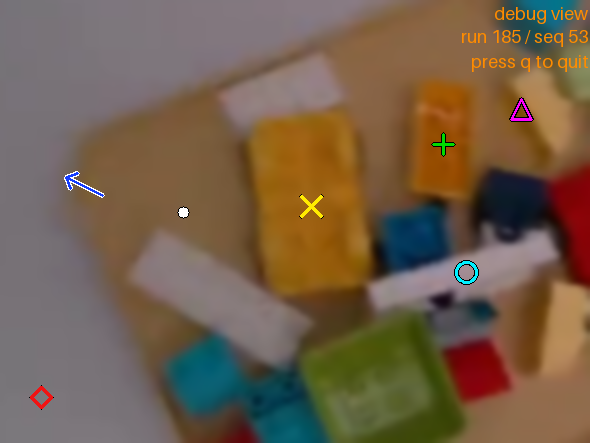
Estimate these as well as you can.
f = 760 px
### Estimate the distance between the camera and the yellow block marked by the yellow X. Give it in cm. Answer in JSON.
{"result_cm": 39.3}

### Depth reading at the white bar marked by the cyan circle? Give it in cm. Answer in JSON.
{"result_cm": 37.0}

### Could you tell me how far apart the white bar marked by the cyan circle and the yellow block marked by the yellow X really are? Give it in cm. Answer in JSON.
{"result_cm": 8.6}

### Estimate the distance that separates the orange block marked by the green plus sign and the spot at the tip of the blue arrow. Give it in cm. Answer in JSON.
{"result_cm": 20.5}

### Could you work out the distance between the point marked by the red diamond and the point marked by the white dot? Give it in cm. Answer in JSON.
{"result_cm": 12.1}

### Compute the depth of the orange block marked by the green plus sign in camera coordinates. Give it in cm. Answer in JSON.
{"result_cm": 40.9}

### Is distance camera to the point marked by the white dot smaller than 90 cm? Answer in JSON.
{"result": true}

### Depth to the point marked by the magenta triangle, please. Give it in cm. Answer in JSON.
{"result_cm": 41.4}

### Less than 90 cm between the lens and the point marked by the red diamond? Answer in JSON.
{"result": true}

